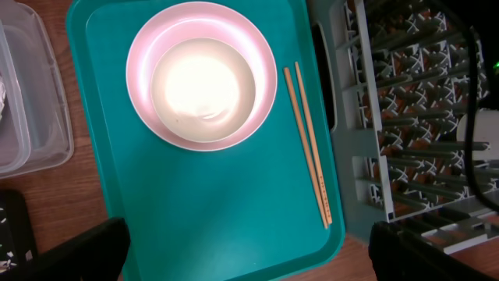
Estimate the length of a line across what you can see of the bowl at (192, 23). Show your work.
True span ≈ 18.6 cm
Opposite edges: (126, 76), (277, 76)
Span in pixels = 277 - 126 = 151 px
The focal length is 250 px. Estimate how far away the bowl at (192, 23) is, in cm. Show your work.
Depth = focal length × true span / span in pixels = 250 × 18.6 / 151 = 30.8 cm
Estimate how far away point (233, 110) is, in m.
0.34
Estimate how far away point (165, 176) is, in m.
0.33
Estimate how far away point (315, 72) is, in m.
0.35
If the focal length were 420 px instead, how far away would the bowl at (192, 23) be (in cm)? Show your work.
Depth = focal length × true span / span in pixels = 420 × 18.6 / 151 = 51.7 cm
